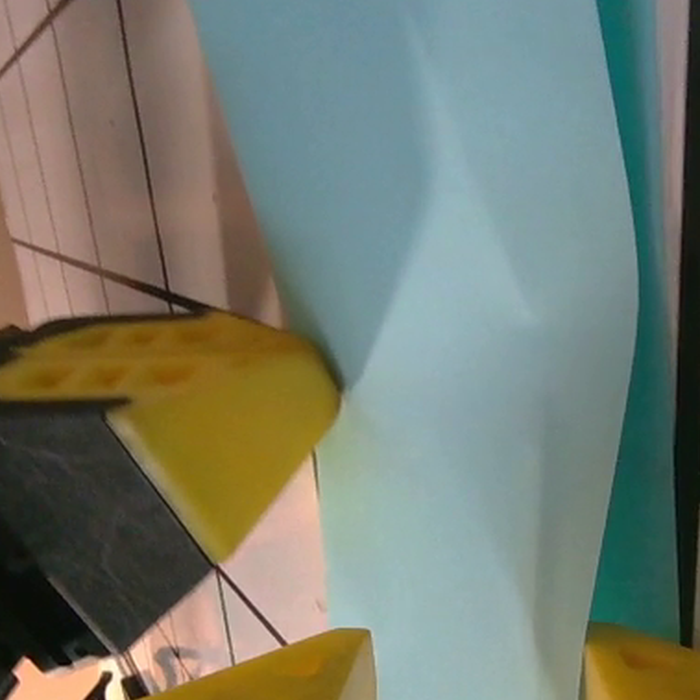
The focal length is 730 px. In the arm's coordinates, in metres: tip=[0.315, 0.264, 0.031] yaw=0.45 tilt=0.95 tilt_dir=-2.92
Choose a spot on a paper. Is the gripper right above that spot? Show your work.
Paper: pixel (418, 98)
Where the gripper would land: (572, 612)
Offset right in the picture ≈ -0.029 m
Offset up in the picture ≈ 0.071 m
Picture right, in the arm's axes = (cos(yaw), sin(yaw)) = (cos(0.45), sin(0.45)) = (0.900, 0.435)
Picture up, in the arm's axes = (-sin(yaw), cos(yaw)) = (-0.435, 0.900)
Move = offset right × picture right + offset up × picture up = -0.029 × (0.900, 0.435) + 0.071 × (-0.435, 0.900) = (-0.057, 0.051) m
Target = tip + move = (0.315, 0.264) + (-0.057, 0.051) = (0.258, 0.315) m
Length of the move = √((-0.057)² + 0.051²) = 0.076 m
Lined up (within 0.02 m)? 0.076 ≥ 0.02, so no
